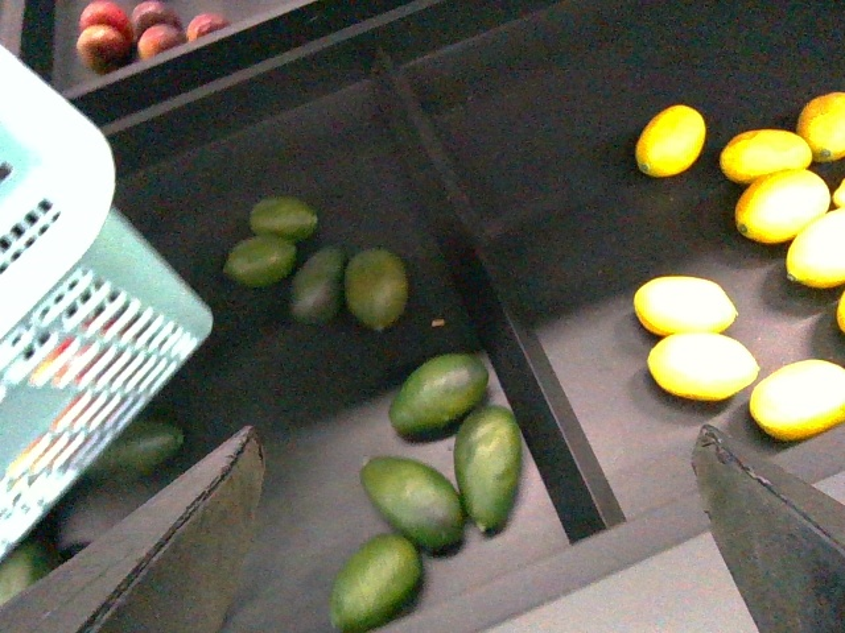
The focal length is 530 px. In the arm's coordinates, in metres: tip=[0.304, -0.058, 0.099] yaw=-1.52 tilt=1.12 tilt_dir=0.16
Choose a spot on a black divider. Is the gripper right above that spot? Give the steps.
Black divider: pixel (515, 371)
Where the gripper would land: (527, 598)
Error right in the picture ≈ 0.004 m
Error up in the picture ≈ 0.194 m
Picture right, in the arm's axes = (cos(yaw), sin(yaw)) = (cos(-1.52), sin(-1.52)) = (0.051, -0.999)
Picture up, in the arm's axes = (-sin(yaw), cos(yaw)) = (0.999, 0.051)
Move = error right · picture right + error up · picture up = 0.004 · (0.051, -0.999) + 0.194 · (0.999, 0.051) = (0.194, 0.006) m
New position = tip + move = (0.304, -0.058) + (0.194, 0.006) = (0.498, -0.052) m
Distance to move = √(0.194² + 0.006²) = 0.194 m
Lined up (within 0.02 m)? 0.194 ≥ 0.02, so no
